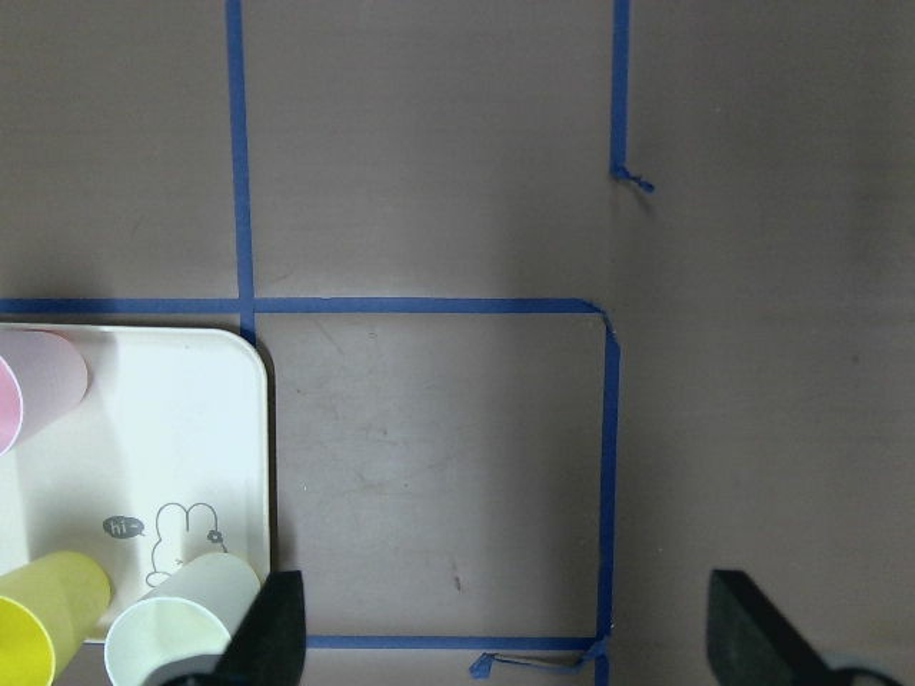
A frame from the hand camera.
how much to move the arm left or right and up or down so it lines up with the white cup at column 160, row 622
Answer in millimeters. left: 207 / down: 150
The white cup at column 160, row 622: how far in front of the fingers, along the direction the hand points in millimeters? 248
